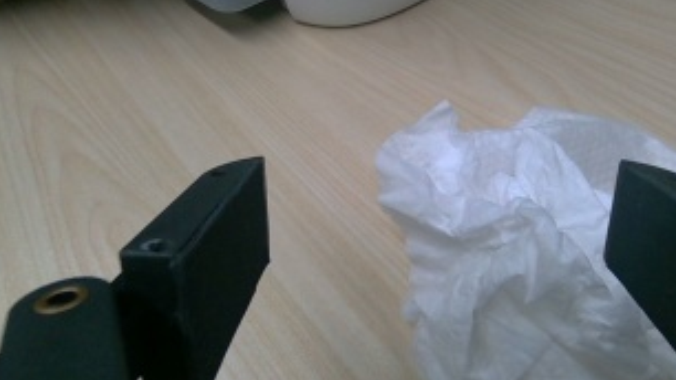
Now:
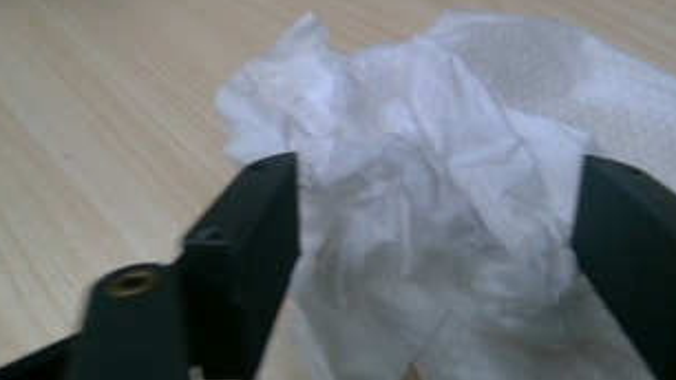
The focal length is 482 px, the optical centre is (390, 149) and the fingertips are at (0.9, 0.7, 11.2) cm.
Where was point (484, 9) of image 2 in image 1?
[562, 108]
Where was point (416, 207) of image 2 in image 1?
[544, 251]
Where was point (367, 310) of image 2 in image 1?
[489, 331]
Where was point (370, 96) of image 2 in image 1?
[481, 168]
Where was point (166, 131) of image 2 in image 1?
[298, 178]
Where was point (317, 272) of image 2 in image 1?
[447, 299]
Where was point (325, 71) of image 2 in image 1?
[452, 146]
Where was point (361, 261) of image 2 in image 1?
[492, 290]
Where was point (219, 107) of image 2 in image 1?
[378, 165]
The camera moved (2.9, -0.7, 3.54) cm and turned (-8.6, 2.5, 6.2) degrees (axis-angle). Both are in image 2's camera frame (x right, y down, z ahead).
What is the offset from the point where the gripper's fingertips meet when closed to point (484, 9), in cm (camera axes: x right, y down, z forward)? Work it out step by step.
Match in image 1: (562, 108)
Lens distortion: small
Without the rotation = (562, 108) rotated by (8.6, -2.5, -6.2) degrees = (534, 17)
Shift in x = 534 − 484 = 50 px
Pixels from centre = 534 − 390 = 144 px
Depth = (focal length × move right − pixels from centre × move ahead) ÷ shift = (482 × 2.9 − 144 × 3.54) ÷ 50 = (1397.8 − 509.76) ÷ 50 = 888.04 ÷ 50 = 17.8 cm
Right of the camera = (x − centre x) × depth ÷ focal length = (484 − 390) × 17.8 ÷ 482 = 3.5 cm
Down from the camera = (y − centre y) × depth ÷ focal length = (9 − 149) × 17.8 ÷ 482 = -5.2 cm
Offset = (right, down, depth) − fingertips = (3.5, -5.2, 17.8) − (0.9, 0.7, 11.2) = (2.6, -5.9, 6.6) cm
Between the fingers? no
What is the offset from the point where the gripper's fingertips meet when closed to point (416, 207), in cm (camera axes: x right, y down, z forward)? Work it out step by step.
Match in image 1: (544, 251)
Lens distortion: small
Without the rotation = (544, 251) rotated by (8.6, -2.5, -6.2) degrees = (525, 161)
Shift in x = 525 − 416 = 109 px
Pixels from centre = 525 − 390 = 135 px
Depth = (focal length × move right − pixels from centre × move ahead) ÷ shift = (482 × 2.9 − 135 × 3.54) ÷ 109 = (1397.8 − 477.9) ÷ 109 = 919.9 ÷ 109 = 8.4 cm
Right of the camera = (x − centre x) × depth ÷ focal length = (416 − 390) × 8.4 ÷ 482 = 0.5 cm
Down from the camera = (y − centre y) × depth ÷ focal length = (207 − 149) × 8.4 ÷ 482 = 1.0 cm
Offset = (right, down, depth) − fingertips = (0.5, 1.0, 8.4) − (0.9, 0.7, 11.2) = (-0.4, 0.3, -2.8) cm
Between the fingers? maybe
